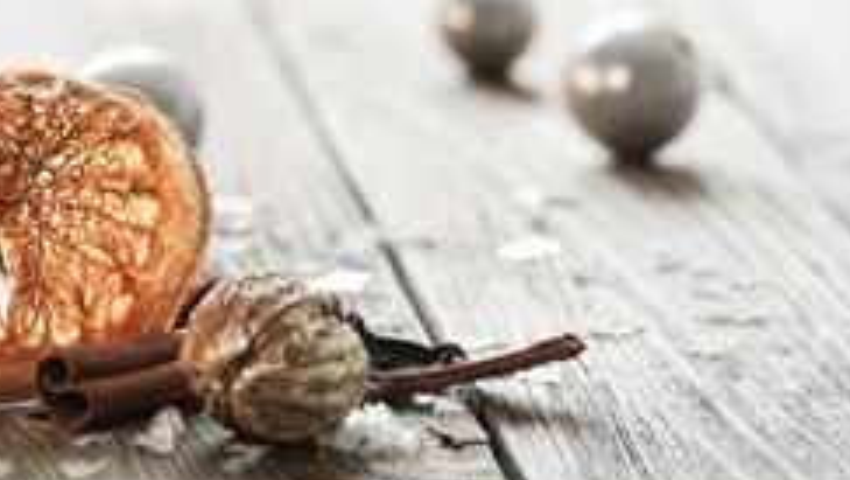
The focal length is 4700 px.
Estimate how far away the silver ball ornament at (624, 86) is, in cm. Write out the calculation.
Endpoints: (633, 11), (633, 163)
Actual size ≈ 3.3 cm
Size in pixels = 163 − 11 = 152 px
Depth = focal length × actual size / size in pixels = 4700 × 3.3 / 152 = 102.0 cm
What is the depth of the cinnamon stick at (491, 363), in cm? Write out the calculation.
Endpoints: (369, 389), (587, 345)
Actual size ≈ 4.0 cm
Size in pixels = √((587 − 369)² + (389 − 345)²) = 222 px
Depth = focal length × actual size / size in pixels = 4700 × 4.0 / 222 = 84.7 cm
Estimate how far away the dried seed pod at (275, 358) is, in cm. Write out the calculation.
Endpoints: (179, 358), (369, 358)
Actual size ≈ 3.3 cm
Size in pixels = 369 − 179 = 190 px
Depth = focal length × actual size / size in pixels = 4700 × 3.3 / 190 = 81.6 cm
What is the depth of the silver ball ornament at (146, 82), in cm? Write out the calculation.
Endpoints: (86, 60), (203, 134)
Actual size ≈ 3.0 cm
Size in pixels = √((203 − 86)² + (134 − 60)²) = 138 px
Depth = focal length × actual size / size in pixels = 4700 × 3.0 / 138 = 102.2 cm
